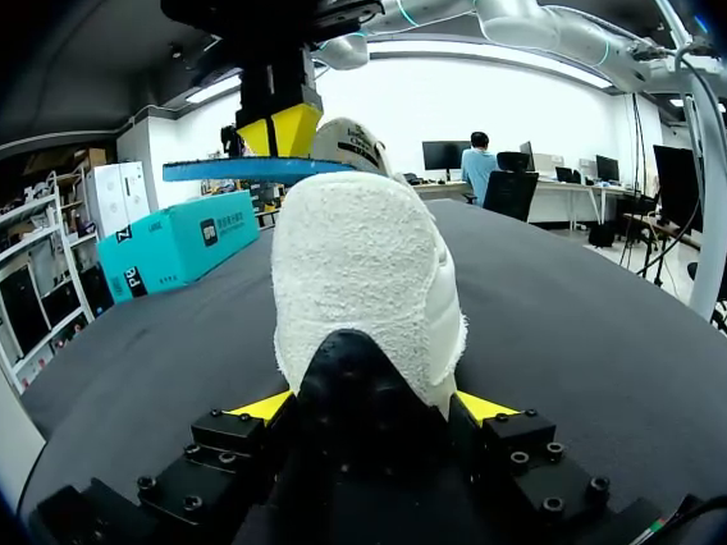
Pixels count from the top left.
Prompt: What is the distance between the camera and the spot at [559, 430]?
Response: It's about 0.090 m away.

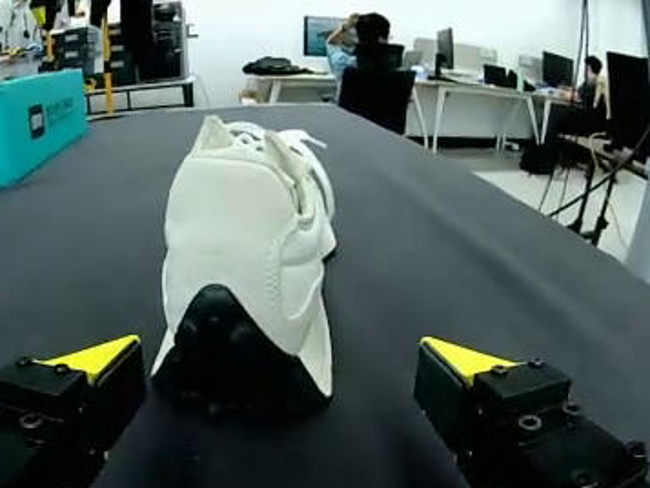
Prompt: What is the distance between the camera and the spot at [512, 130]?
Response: It's about 4.074 m away.

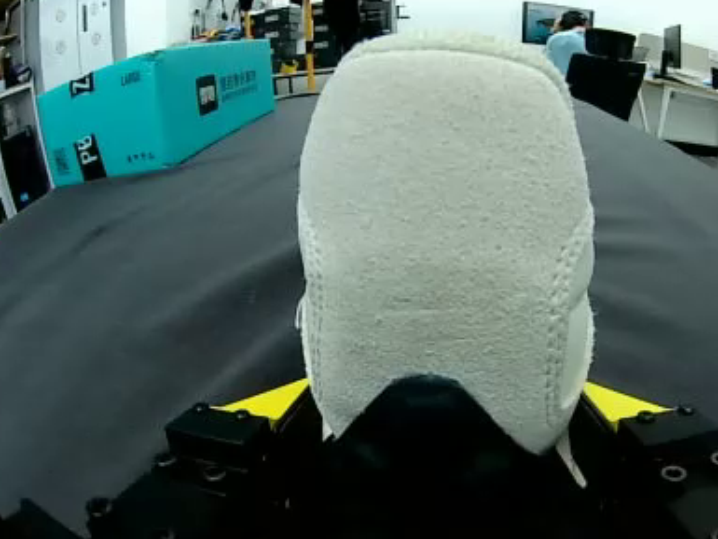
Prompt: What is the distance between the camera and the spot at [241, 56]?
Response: It's about 0.608 m away.

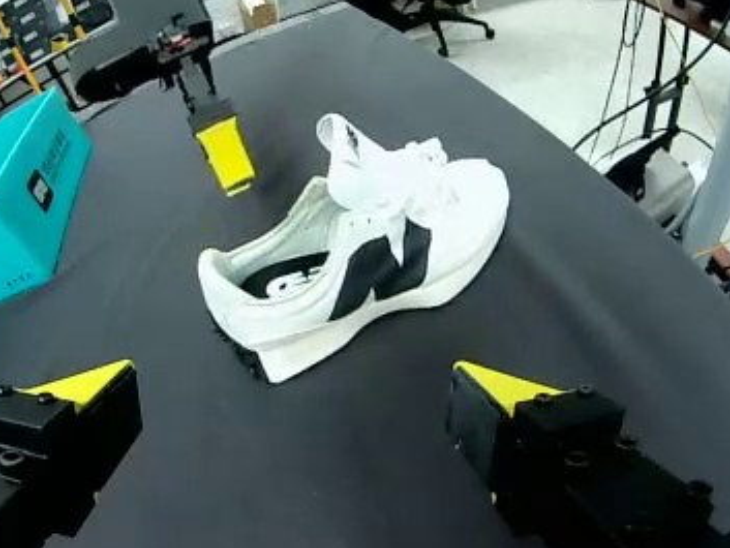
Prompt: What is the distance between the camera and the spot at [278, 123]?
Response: It's about 0.633 m away.

